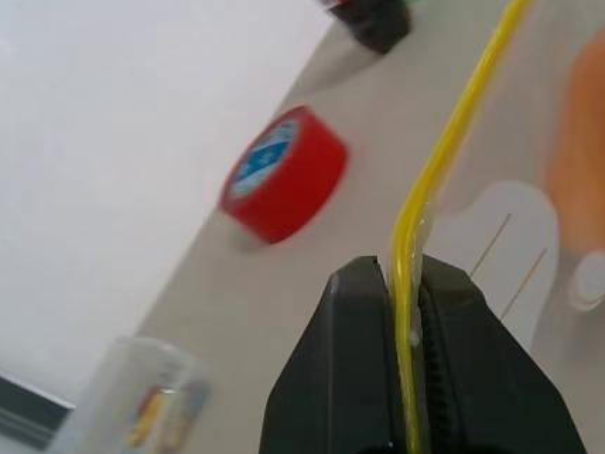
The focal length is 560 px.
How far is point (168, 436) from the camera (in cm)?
34.7
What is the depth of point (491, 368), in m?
0.065
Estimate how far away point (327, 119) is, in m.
0.523
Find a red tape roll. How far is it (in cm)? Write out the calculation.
Position in the image: (289, 171)
Edge pixels: (244, 224), (326, 128)
Size in pixels = √((326 - 244)² + (224 - 128)²) = 126 px
True size ≈ 9.7 cm
Distance from the camera = focal length · true size / size in pixels = 560 · 9.7 / 126 = 43.1 cm
